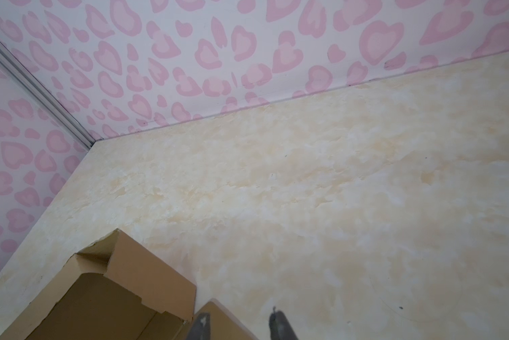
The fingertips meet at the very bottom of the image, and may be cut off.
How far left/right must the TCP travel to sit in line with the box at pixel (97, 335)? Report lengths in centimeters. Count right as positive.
-17.4
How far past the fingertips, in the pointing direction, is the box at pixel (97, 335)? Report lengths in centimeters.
11.3
